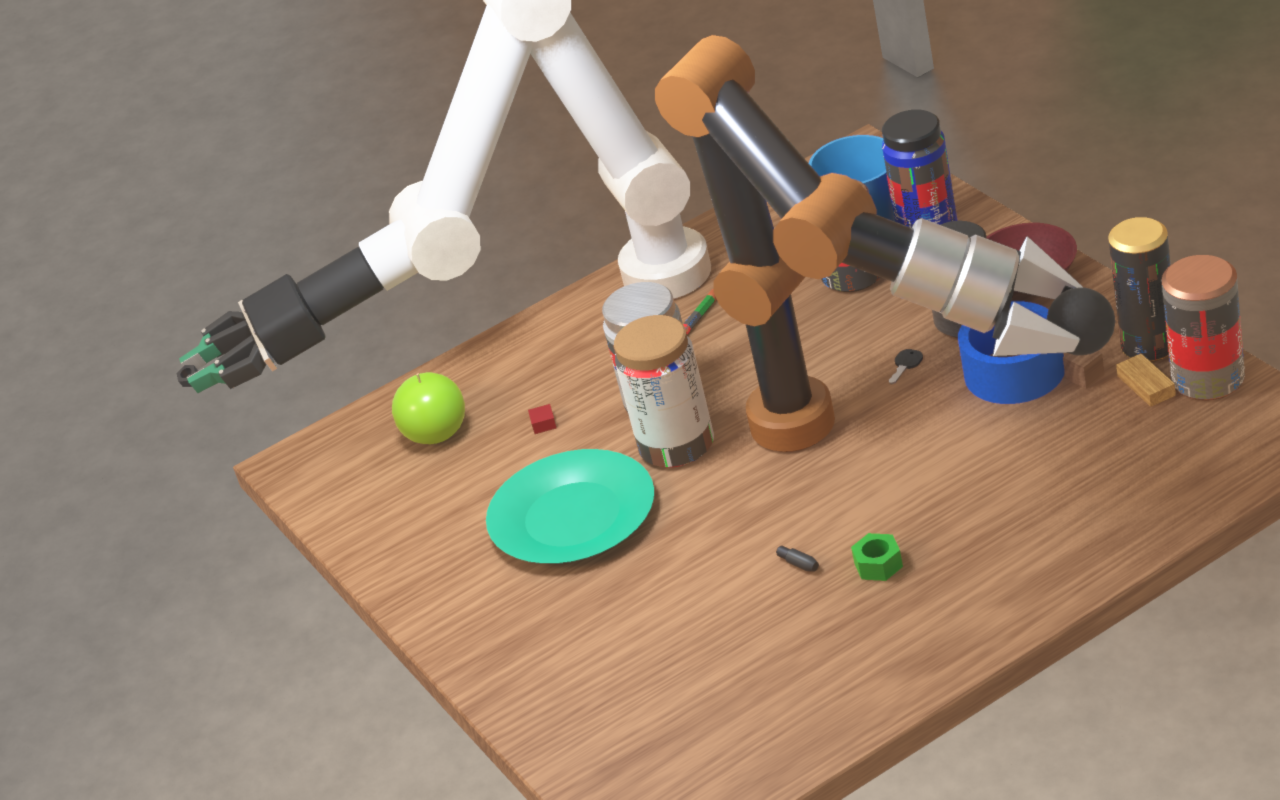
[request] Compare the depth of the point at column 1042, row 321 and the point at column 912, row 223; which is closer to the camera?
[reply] the point at column 1042, row 321
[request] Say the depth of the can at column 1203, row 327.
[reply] 235 cm
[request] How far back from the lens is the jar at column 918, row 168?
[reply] 260 cm
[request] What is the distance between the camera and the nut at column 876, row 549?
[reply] 232 cm
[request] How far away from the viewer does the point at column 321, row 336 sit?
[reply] 258 cm
